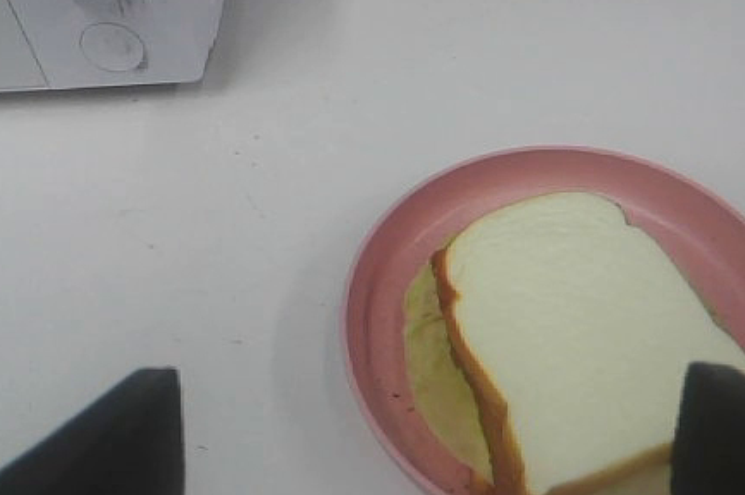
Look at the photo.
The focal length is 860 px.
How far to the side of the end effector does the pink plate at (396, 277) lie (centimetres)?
Left by 1.0 centimetres
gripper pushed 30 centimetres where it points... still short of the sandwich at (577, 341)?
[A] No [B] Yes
A
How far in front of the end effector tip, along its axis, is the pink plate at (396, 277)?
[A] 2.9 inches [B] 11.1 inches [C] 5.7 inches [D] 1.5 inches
B
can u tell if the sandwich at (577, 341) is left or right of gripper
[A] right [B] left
A
